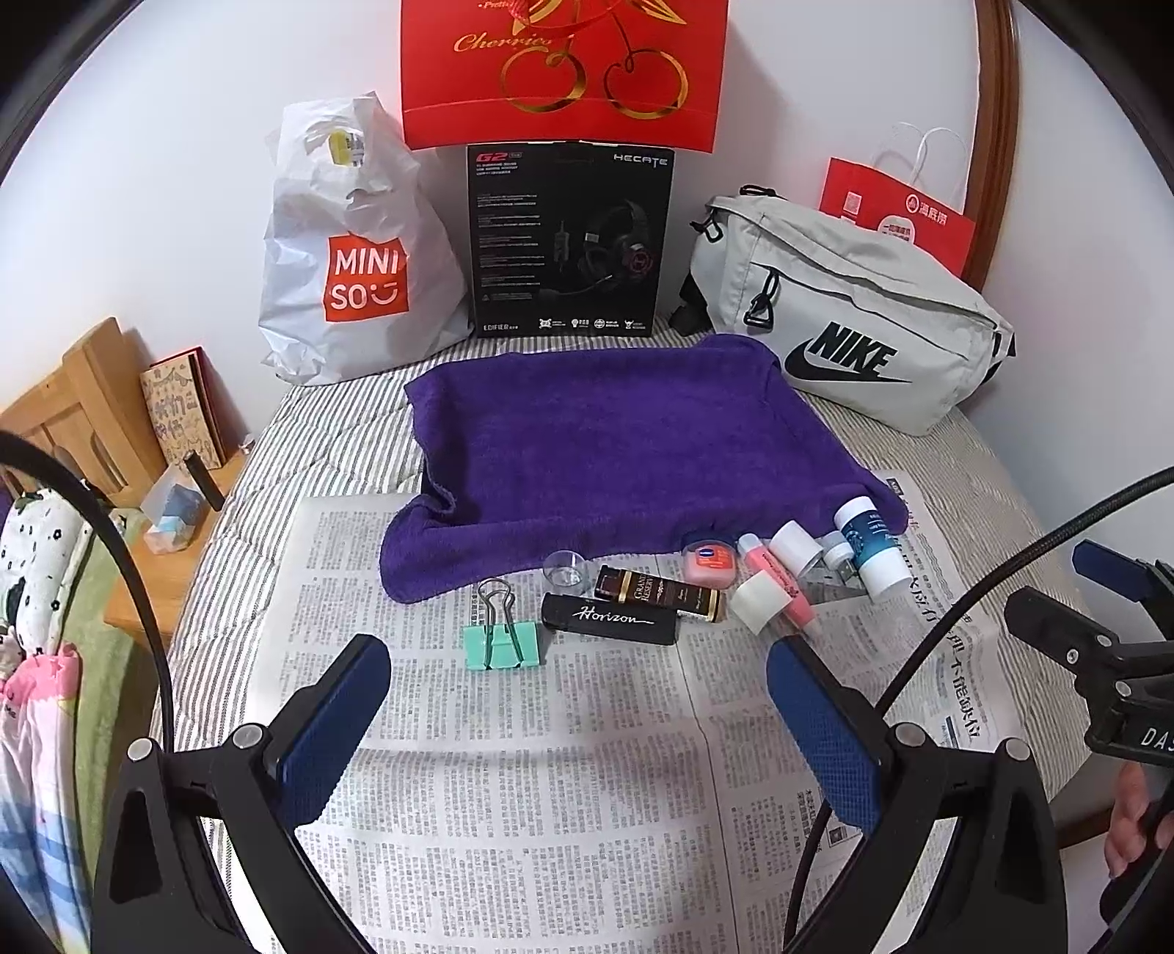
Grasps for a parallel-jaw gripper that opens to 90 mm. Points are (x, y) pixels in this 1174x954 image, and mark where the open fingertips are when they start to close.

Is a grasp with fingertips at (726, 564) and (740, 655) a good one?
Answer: No

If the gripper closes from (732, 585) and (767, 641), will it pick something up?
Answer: Yes

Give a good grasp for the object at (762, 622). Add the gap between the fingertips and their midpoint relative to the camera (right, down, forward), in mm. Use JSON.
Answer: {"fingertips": [[722, 639], [787, 579]], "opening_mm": 70, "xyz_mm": [112, 62, 265]}

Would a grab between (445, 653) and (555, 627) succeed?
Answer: Yes

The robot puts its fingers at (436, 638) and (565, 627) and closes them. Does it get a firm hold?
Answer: Yes

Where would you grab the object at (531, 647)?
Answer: [[436, 647], [566, 638]]

